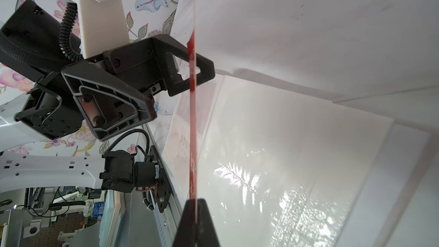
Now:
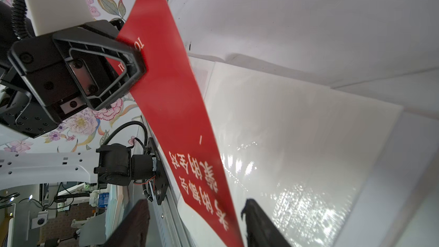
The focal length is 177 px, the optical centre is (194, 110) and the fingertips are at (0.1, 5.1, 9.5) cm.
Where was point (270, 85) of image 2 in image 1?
[275, 98]
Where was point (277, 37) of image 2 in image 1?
[283, 56]
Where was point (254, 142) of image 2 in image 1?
[262, 150]
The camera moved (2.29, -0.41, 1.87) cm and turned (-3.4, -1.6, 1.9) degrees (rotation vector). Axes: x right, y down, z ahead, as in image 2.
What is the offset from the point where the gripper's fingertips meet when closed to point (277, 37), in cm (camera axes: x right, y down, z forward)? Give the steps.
Match in image 1: (283, 56)
Lens distortion: small
With the camera's turn undone = (283, 56) rotated by (3.4, 1.6, -1.9) degrees = (289, 40)
Disparity in x = 289 − 277 = 12 px
Pixels from centre = 289 − 194 = 95 px
Depth = (focal length × move right − pixels from centre × move ahead) / disparity = (177 × 2.29 − 95 × 1.87) / 12 = (405.33 − 177.65) / 12 = 227.68 / 12 = 19.0 cm
Right of the camera ≈ 8.8 cm
Down from the camera ≈ -7.3 cm
Offset = (right, down, depth) − fingertips = (8.8, -7.3, 19.0) − (0.1, 5.1, 9.5) = (8.7, -12.4, 9.5) cm
Would closing now pinch that exact spot? no
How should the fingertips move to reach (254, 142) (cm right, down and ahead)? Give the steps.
Match in image 1: (262, 150)
Lens distortion: small
With the camera's turn undone = (262, 150) rotated by (3.4, 1.6, -1.9) degrees = (268, 137)
Disparity in x = 268 − 254 = 14 px
Pixels from centre = 268 − 194 = 74 px
Depth = (focal length × move right − pixels from centre × move ahead) / disparity = (177 × 2.29 − 74 × 1.87) / 14 = (405.33 − 138.38) / 14 = 266.95 / 14 = 19.1 cm
Right of the camera ≈ 6.5 cm
Down from the camera ≈ 3.3 cm
Offset = (right, down, depth) − fingertips = (6.5, 3.3, 19.1) − (0.1, 5.1, 9.5) = (6.4, -1.8, 9.6) cm
Would closing now pinch that exact spot? no
